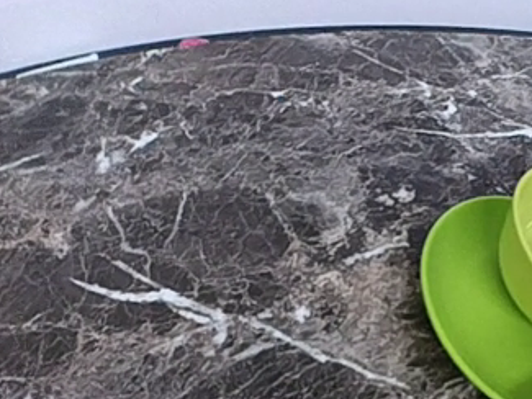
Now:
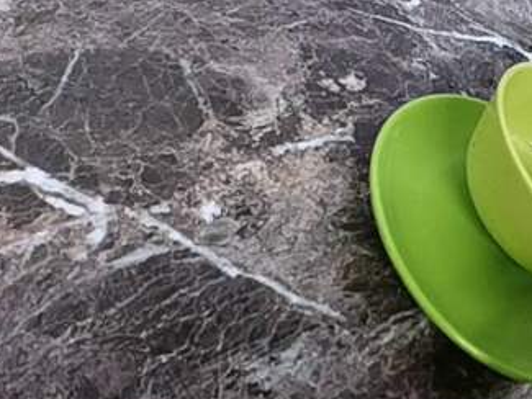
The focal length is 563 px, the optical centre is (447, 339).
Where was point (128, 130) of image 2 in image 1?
[233, 255]
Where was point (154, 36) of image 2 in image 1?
[242, 175]
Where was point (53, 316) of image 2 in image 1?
[194, 396]
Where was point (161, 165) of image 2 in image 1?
[261, 281]
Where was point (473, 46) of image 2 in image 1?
[506, 142]
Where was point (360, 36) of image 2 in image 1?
[407, 152]
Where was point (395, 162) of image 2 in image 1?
[439, 263]
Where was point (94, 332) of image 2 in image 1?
out of view
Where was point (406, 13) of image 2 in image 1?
[445, 123]
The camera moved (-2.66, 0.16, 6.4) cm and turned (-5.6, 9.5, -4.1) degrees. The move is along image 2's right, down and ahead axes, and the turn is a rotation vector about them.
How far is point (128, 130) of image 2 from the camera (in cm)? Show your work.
In image 1: (233, 255)
Lens distortion: too large to triangulate
Depth by eye ≈ 17.4 cm
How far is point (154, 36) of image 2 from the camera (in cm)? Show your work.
In image 1: (242, 175)
Lens distortion: too large to triangulate
Depth by eye ≈ 19.3 cm
